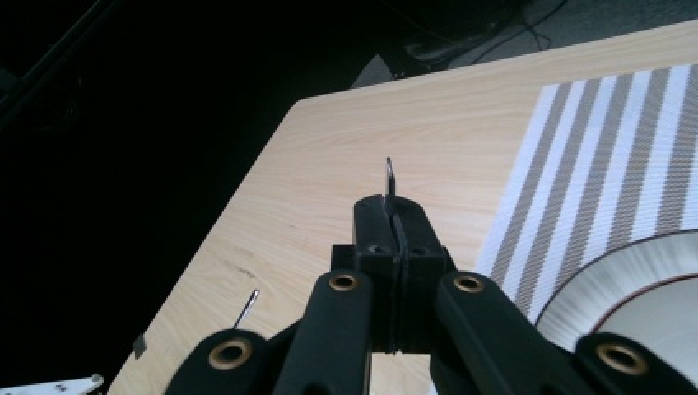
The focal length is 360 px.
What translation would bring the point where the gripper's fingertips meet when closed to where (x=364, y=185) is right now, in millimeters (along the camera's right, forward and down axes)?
(11, 324, -21)

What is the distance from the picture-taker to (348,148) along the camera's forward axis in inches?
19.90

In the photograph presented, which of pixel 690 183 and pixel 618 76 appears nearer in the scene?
pixel 690 183

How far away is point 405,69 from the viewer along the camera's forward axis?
5.545 feet

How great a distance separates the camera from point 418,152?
0.407 metres

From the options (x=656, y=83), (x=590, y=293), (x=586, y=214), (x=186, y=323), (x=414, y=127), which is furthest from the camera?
(x=186, y=323)

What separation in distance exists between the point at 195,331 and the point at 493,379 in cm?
52.1

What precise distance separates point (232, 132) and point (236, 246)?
801 mm

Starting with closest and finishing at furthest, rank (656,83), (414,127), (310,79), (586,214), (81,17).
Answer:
(586,214) < (656,83) < (414,127) < (81,17) < (310,79)

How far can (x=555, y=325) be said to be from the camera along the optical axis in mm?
212

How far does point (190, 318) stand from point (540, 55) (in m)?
0.559

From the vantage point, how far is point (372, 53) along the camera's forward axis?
1.662m

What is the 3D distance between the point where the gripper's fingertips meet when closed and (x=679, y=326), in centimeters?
18.9

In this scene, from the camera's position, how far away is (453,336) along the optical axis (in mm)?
65

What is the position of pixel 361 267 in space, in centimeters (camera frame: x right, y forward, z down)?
(0.3, 8.1, 1.6)

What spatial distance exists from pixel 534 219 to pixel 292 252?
28.1 cm

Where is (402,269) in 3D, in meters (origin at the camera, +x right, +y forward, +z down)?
(0.012, 0.081, 0.016)

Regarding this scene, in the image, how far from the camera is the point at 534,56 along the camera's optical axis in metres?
0.378

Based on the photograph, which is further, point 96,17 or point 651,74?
point 96,17

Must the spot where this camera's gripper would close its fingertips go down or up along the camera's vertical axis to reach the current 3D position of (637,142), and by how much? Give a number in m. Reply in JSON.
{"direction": "up", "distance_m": 0.047}

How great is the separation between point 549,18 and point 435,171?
4.670 ft

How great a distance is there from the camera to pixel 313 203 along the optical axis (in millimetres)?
483

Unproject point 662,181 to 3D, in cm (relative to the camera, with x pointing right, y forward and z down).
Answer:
(21.1, 23.9, -1.0)

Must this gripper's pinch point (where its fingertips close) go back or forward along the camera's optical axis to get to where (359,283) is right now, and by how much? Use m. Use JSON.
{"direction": "back", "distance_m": 0.041}

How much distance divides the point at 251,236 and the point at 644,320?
1.510 ft

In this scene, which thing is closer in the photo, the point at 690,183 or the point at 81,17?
the point at 690,183

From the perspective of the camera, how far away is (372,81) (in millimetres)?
1667
